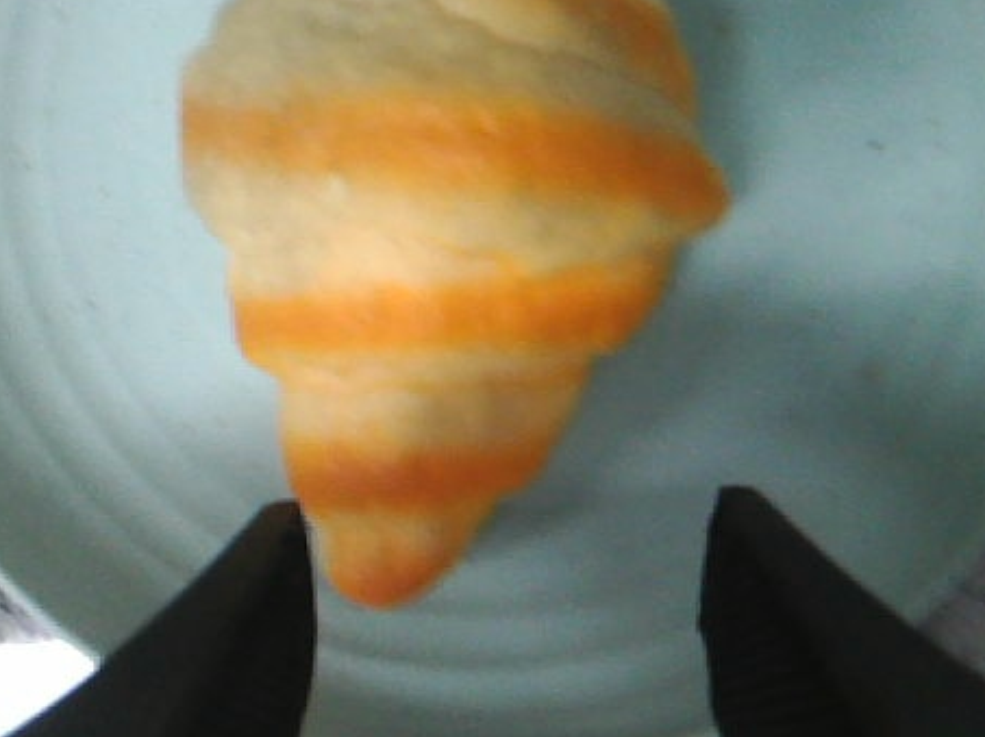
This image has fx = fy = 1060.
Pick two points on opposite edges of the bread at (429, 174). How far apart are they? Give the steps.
Real size ≈ 7.8 cm
Endpoints: (222, 244), (692, 87)
Apparent size = √((692 − 222)² + (244 − 87)²) = 496 px
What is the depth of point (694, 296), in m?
0.189
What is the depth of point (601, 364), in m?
0.187
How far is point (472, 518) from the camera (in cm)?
16.2
